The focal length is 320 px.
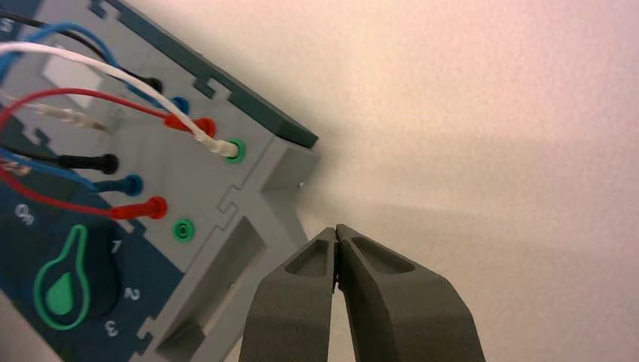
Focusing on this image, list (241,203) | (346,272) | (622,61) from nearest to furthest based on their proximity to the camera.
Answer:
(346,272) → (241,203) → (622,61)

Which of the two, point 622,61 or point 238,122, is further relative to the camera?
point 622,61

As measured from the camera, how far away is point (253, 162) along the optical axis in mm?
181

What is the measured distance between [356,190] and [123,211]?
15.8 centimetres

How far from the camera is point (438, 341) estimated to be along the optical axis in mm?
70

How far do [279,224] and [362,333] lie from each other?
8.7cm

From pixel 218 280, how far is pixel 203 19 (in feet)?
0.755

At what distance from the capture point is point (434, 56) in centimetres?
24.0

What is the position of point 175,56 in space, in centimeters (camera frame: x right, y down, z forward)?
(-8.7, -7.5, 19.5)

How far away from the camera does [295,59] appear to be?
26.7cm

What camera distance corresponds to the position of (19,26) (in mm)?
226

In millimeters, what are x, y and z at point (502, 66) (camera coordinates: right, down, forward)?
(132, -81, 228)

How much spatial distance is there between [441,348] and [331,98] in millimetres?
216

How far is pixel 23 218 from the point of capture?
223mm

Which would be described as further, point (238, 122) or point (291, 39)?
point (291, 39)

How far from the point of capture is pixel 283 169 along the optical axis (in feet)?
0.631

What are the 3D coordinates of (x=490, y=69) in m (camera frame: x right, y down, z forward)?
(0.125, -0.079, 0.230)

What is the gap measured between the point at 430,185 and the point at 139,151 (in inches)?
7.89

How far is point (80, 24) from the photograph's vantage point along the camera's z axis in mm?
214

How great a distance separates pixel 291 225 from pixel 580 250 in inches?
7.65

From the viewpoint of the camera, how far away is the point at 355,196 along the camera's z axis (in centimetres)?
25.2

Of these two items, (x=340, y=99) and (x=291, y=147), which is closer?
(x=291, y=147)

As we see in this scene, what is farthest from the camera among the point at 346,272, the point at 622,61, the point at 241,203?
the point at 622,61
